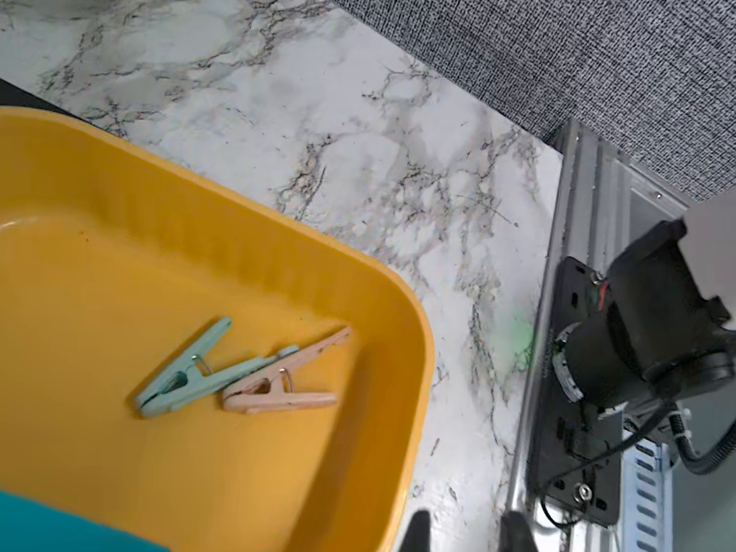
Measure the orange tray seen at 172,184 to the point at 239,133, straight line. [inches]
4.3
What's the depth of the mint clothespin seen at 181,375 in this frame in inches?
10.3
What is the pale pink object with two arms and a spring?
A clothespin
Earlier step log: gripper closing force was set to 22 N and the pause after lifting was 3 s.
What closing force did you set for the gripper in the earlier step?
22 N
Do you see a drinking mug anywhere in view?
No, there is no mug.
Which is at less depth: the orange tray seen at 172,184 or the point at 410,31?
orange tray seen at 172,184
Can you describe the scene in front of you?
I see a yellow-orange tray holding two clothespins, resting on a white and grey marble-patterned surface. Black equipment with cables is mounted on a metal frame at the right, and a grey textured fabric-like surface is at the top. Part of a flat teal object shows at the bottom left.
